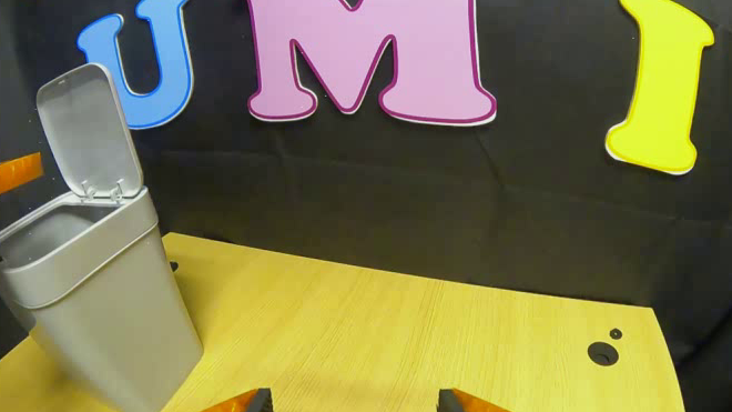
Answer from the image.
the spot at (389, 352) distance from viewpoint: 47.1 centimetres.
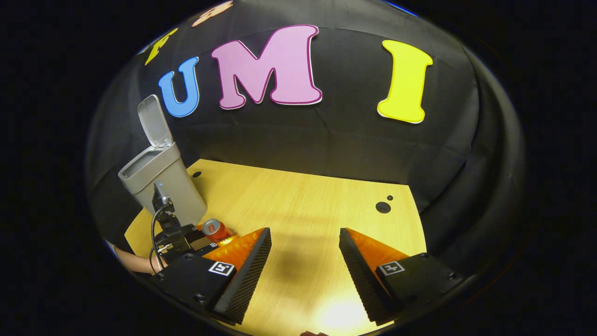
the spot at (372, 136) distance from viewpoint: 41.5 centimetres.
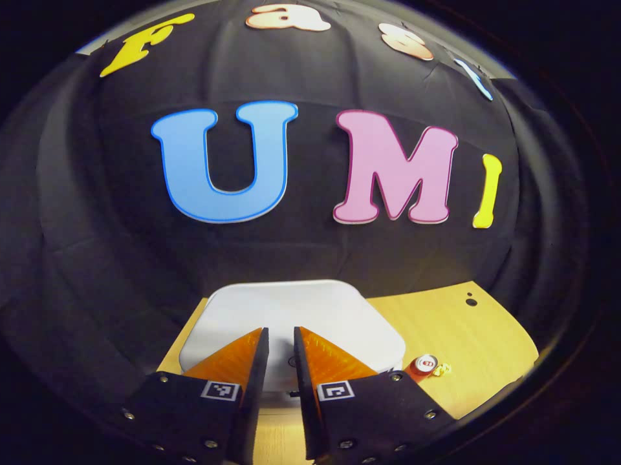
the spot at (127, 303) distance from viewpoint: 46.4 centimetres.
